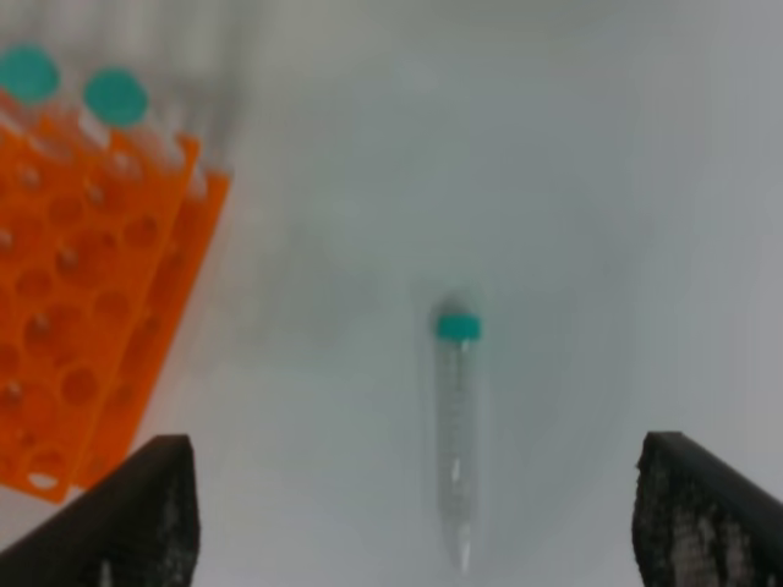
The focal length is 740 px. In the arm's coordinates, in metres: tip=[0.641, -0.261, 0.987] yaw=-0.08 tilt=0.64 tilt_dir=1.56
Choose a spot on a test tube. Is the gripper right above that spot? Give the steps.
Test tube: at (459, 428)
Spot straight below the gripper: (408, 478)
Offset right in the picture ≈ 0.024 m
Offset up in the picture ≈ 0.022 m
Picture right, in the arm's axes = (cos(yaw), sin(yaw)) = (cos(-0.08), sin(-0.08)) = (0.997, -0.080)
Picture up, in the arm's axes = (-sin(yaw), cos(yaw)) = (0.080, 0.997)
Move = offset right × picture right + offset up × picture up = 0.024 × (0.997, -0.080) + 0.022 × (0.080, 0.997) = (0.026, 0.020) m
New position = tip + move = (0.641, -0.261) + (0.026, 0.020) = (0.667, -0.241) m
Distance to move = √(0.026² + 0.020²) = 0.033 m
Lined up (within 0.02 m)? 0.033 ≥ 0.02, so no
